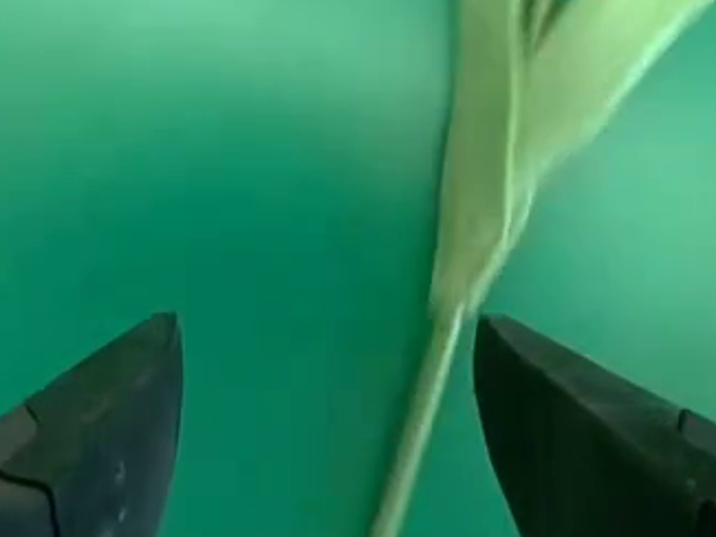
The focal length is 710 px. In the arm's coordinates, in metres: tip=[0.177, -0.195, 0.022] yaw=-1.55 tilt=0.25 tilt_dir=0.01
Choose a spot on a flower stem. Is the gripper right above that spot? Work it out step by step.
Flower stem: at (421, 408)
Going straight down, the gripper lands at: (322, 310)
Error right in the picture ≈ 0.020 m
Error up in the picture ≈ -0.019 m
Picture right, in the arm's axes = (cos(yaw), sin(yaw)) = (cos(-1.55), sin(-1.55)) = (0.021, -1.000)
Picture up, in the arm's axes = (-sin(yaw), cos(yaw)) = (1.000, 0.021)
Move = error right × picture right + error up × picture up = 0.020 × (0.021, -1.000) + (-0.019) × (1.000, 0.021) = (-0.019, -0.020) m
Target = tip + move = (0.177, -0.195) + (-0.019, -0.020) = (0.158, -0.215) m
Length of the move = √((-0.019)² + (-0.020)²) = 0.028 m
Lined up (within 0.02 m)? 0.028 ≥ 0.02, so no
